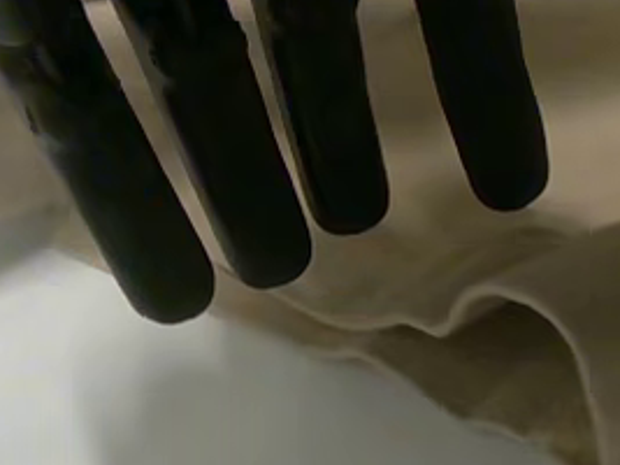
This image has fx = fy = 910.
(1) Point x=10, y=415 — depth (centimetres)?
Solution: 19.4 centimeters.
(2) I'd like to know the distance between point x=12, y=394 and point x=10, y=415. Answer in centimetres.
Solution: 0.7 centimeters.
(3) please estimate depth for point x=12, y=394
Answer in centimetres.
Solution: 20.1 centimeters.
(4) Which of point x=330, y=405 and point x=107, y=331 is the camera farther from?
Solution: Point x=107, y=331.
(5) Distance, point x=182, y=333 to point x=330, y=405 (centimetres)?
Solution: 4.9 centimeters.
(6) Checking: how far is point x=602, y=91 from my camera right now (centimetres)?
Solution: 20.0 centimeters.
(7) Estimate the camera's range to point x=182, y=333. Answer in centimetres.
Solution: 19.5 centimeters.
(8) What is the true 3D distance from point x=107, y=331 to point x=602, y=91 (centimetres)?
Solution: 12.1 centimeters.
